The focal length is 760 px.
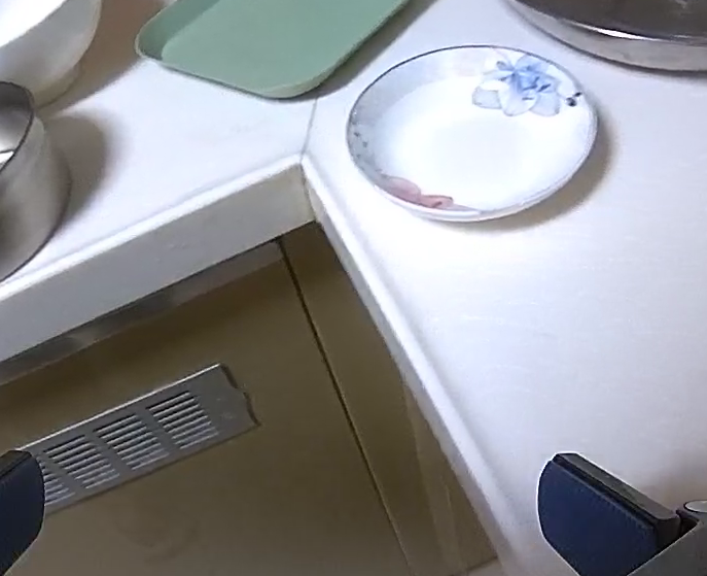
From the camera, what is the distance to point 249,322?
1.439 ft

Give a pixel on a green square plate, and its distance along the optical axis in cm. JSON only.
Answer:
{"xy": [283, 17], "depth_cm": 42.0}

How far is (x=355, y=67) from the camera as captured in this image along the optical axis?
380 mm

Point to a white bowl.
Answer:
(10, 27)

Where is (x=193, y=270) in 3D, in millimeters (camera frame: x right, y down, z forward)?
(-76, -8, 363)

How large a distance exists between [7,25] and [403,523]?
1.894 ft

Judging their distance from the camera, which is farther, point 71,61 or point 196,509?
point 196,509

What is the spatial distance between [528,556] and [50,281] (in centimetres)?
23.9

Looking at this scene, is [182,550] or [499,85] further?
[182,550]

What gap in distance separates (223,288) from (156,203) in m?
0.080

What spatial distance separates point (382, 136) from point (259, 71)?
10.0 centimetres

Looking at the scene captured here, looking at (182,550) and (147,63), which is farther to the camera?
(182,550)

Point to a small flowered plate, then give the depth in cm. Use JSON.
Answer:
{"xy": [473, 135], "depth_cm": 32.9}

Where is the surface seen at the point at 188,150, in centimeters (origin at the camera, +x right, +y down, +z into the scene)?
(-7.9, -6.6, 36.3)

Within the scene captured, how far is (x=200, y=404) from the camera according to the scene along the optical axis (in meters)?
0.477

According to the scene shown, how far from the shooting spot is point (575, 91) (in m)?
0.306

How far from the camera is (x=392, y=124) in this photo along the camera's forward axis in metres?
0.331

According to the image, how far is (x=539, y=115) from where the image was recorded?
0.322m

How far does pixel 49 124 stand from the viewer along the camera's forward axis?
1.330 feet

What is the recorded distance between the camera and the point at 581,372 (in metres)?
0.253
